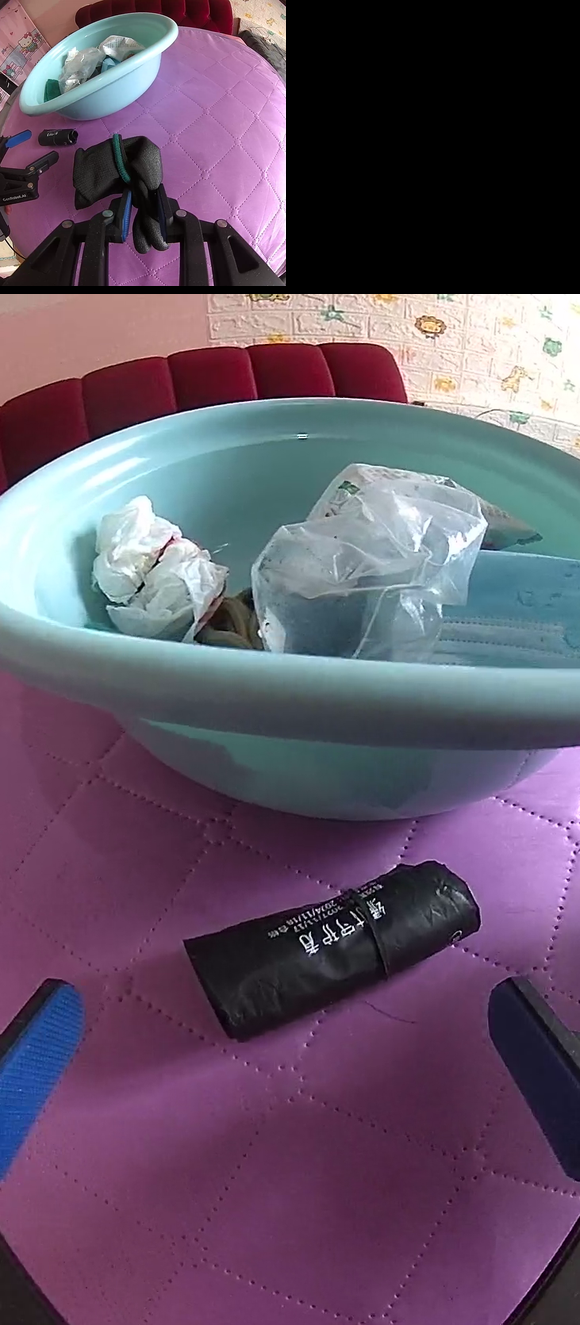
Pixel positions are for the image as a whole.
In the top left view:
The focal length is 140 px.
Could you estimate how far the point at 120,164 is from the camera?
108mm

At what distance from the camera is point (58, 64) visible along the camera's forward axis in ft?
0.717

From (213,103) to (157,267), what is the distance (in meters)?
0.227

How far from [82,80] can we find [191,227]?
0.207 m

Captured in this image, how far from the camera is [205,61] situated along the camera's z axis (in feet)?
0.674

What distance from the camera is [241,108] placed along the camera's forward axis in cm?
15.5

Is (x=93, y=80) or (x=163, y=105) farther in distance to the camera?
(x=163, y=105)

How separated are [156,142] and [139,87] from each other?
7.5cm

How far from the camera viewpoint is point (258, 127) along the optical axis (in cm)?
13.9

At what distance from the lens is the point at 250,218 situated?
103 mm

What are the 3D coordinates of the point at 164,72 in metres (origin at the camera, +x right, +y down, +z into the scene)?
(0.037, -0.124, 0.213)

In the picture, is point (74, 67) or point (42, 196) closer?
point (74, 67)

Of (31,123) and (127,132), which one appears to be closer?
(127,132)

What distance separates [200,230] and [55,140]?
0.218 metres

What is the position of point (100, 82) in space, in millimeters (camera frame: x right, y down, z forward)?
(-33, -49, 96)

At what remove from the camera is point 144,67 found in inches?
5.33

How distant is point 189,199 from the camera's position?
0.132m
